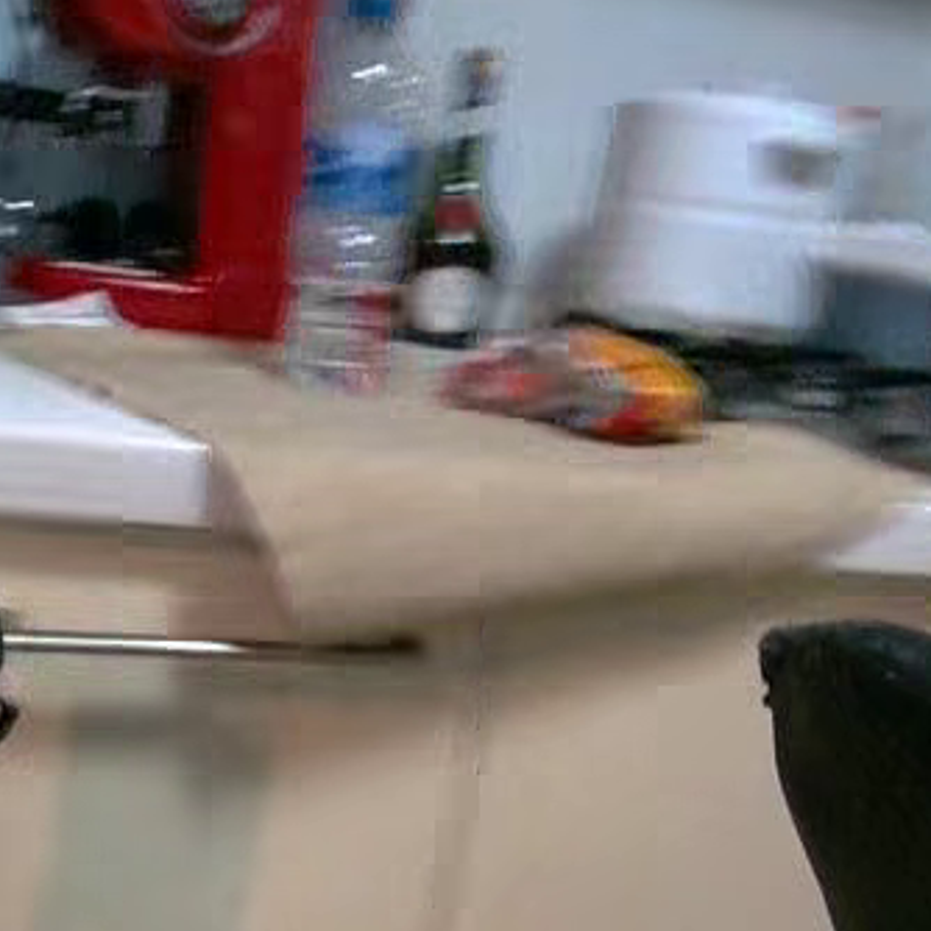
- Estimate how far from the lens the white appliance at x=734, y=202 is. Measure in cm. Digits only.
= 87.5
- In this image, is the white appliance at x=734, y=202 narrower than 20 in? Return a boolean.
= true
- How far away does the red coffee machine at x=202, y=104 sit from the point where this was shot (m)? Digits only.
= 0.806
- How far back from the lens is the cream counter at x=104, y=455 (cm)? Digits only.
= 49.6
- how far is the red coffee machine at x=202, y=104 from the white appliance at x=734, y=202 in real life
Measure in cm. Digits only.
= 41.9
